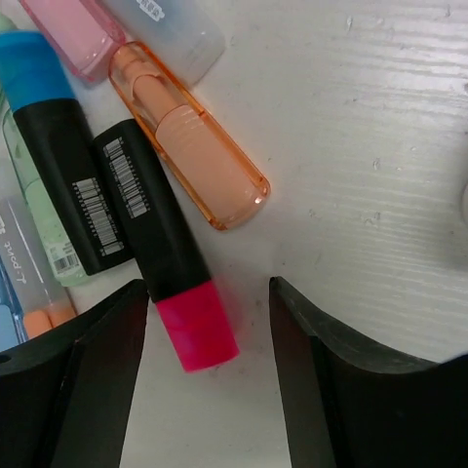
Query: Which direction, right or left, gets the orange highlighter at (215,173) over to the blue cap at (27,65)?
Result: left
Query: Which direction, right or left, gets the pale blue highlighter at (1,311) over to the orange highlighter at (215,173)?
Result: right
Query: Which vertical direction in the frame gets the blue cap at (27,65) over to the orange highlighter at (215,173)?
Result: down
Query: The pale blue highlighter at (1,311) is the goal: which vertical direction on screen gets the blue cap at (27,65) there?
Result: down
